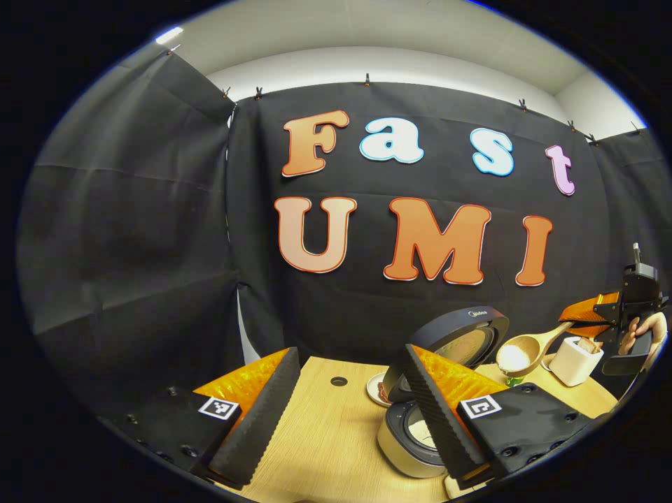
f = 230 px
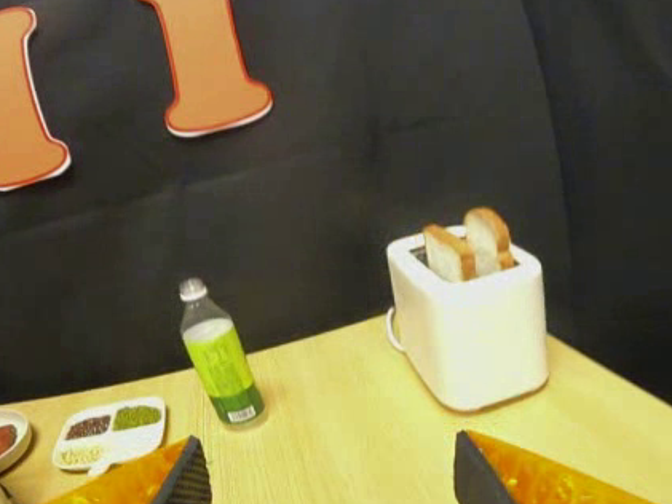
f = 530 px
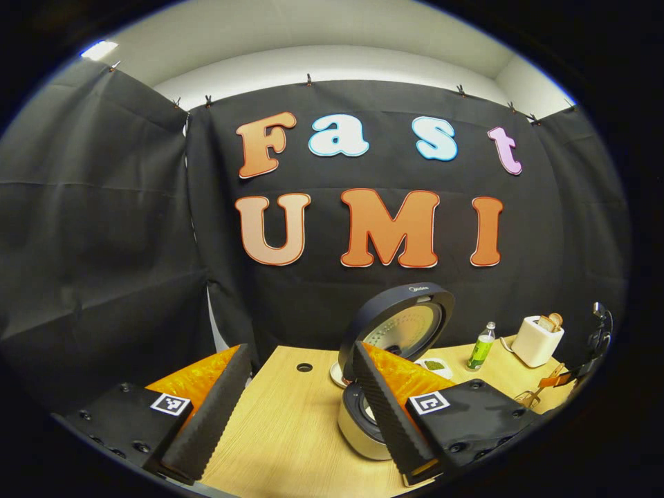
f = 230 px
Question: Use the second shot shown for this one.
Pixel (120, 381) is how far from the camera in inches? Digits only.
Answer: 31.6

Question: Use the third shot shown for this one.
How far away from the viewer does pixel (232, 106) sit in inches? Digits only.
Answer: 31.9

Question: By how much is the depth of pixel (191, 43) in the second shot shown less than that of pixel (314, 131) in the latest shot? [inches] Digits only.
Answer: 4.5

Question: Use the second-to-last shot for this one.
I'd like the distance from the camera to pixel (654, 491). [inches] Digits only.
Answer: 12.0

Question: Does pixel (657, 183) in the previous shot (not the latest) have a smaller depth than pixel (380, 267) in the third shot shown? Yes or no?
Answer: Yes

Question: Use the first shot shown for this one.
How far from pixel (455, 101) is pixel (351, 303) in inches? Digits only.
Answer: 42.5

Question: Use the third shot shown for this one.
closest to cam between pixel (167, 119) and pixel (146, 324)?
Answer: pixel (146, 324)

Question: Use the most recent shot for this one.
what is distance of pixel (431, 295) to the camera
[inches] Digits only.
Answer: 13.7

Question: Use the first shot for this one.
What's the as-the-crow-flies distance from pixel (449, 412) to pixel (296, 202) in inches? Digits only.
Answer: 34.0

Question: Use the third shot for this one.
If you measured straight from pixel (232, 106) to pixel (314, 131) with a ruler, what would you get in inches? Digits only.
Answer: 19.2

